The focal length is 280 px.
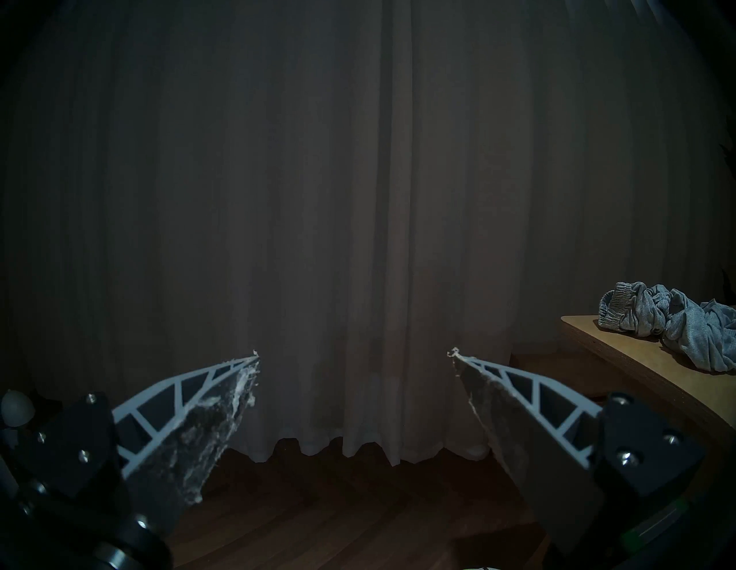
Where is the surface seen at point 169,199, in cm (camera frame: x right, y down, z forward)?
(-59.6, -26.1, 80.3)

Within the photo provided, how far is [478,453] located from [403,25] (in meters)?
1.473

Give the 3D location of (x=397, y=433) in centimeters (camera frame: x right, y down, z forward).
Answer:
(12.9, 54.1, 97.5)

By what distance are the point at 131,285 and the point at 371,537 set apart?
1099 mm

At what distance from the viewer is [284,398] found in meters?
1.003

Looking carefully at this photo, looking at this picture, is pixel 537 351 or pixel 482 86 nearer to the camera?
pixel 482 86

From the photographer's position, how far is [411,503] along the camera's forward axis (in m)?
0.816

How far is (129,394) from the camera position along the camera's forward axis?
95.0cm

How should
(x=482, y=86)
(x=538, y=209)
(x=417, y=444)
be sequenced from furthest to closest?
(x=417, y=444)
(x=538, y=209)
(x=482, y=86)

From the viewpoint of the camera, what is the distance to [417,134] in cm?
79.1

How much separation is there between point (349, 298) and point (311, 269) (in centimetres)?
15.3

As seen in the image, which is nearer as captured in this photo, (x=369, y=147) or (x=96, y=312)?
(x=369, y=147)

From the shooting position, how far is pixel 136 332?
2.953 feet

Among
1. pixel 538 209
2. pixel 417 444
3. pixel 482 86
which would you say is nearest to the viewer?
pixel 482 86

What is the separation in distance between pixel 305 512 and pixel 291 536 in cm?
9.2

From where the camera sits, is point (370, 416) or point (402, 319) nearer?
point (402, 319)

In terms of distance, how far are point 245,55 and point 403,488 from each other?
4.811 feet

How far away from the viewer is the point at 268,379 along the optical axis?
95.2 cm

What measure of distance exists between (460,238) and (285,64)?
75.5 centimetres

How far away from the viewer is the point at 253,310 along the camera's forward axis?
0.885 meters

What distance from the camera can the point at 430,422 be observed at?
0.990 meters

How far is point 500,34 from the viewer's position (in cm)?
74.6

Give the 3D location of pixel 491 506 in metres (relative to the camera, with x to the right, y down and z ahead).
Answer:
(0.422, 0.726, 0.786)
